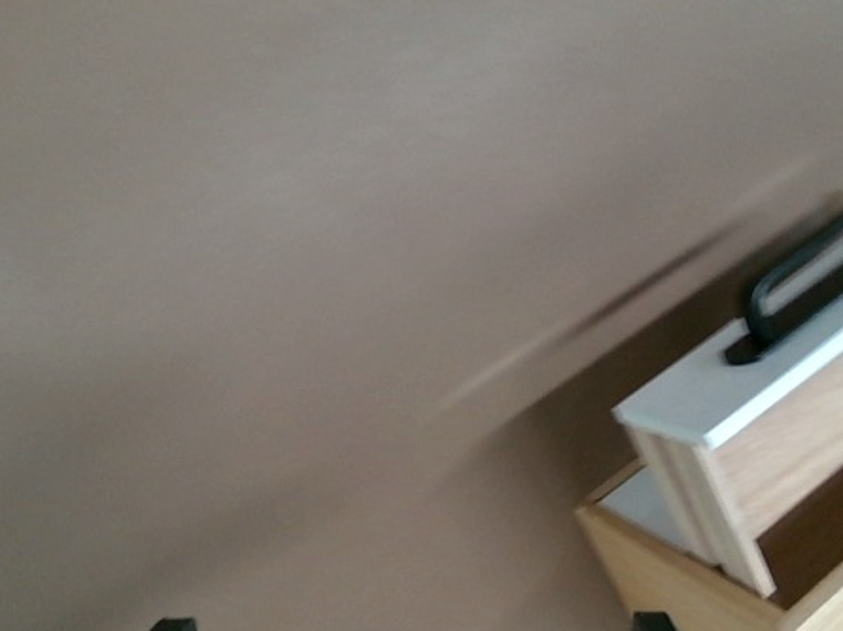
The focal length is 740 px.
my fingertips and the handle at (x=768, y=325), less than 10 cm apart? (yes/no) No.
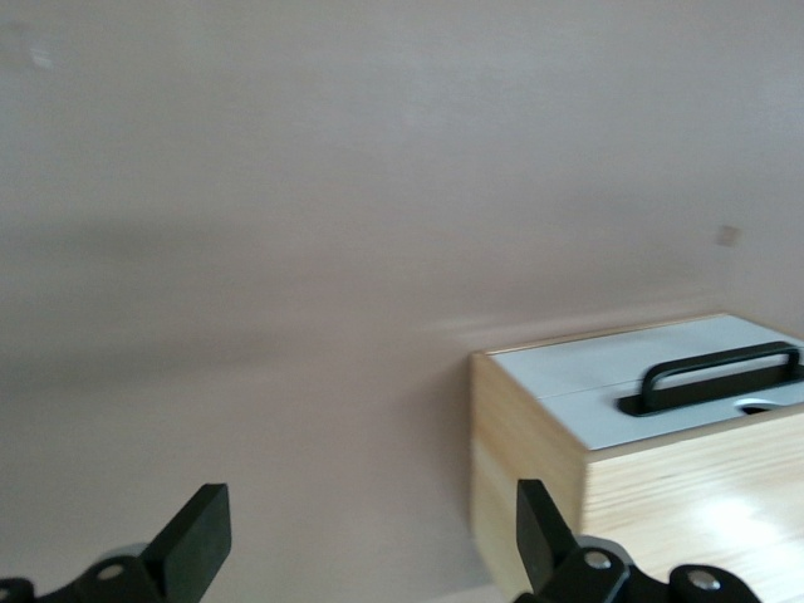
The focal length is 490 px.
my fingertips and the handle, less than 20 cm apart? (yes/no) No.
